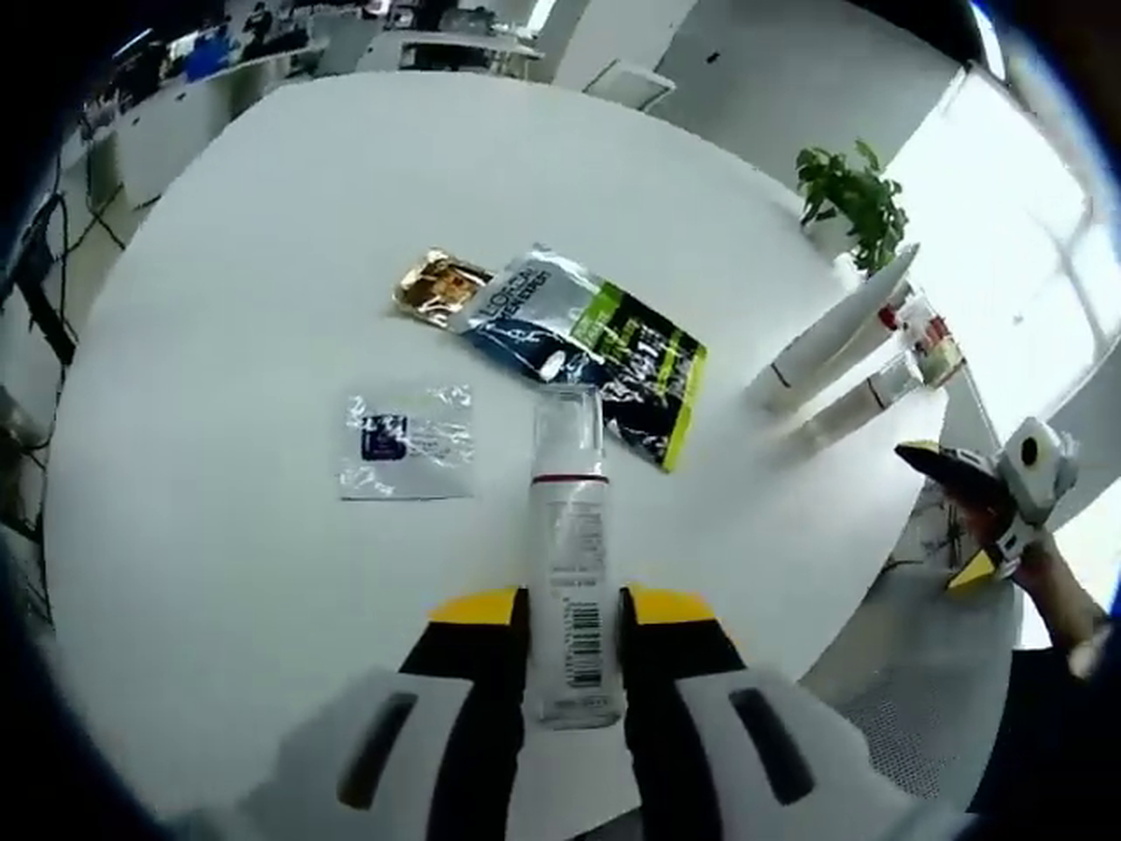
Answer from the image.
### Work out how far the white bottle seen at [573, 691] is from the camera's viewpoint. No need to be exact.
0.09 metres

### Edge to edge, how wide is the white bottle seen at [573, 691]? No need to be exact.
0.02 metres

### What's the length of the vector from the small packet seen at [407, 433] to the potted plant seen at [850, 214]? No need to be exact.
1.01 metres

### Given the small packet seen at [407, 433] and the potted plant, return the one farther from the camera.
The potted plant

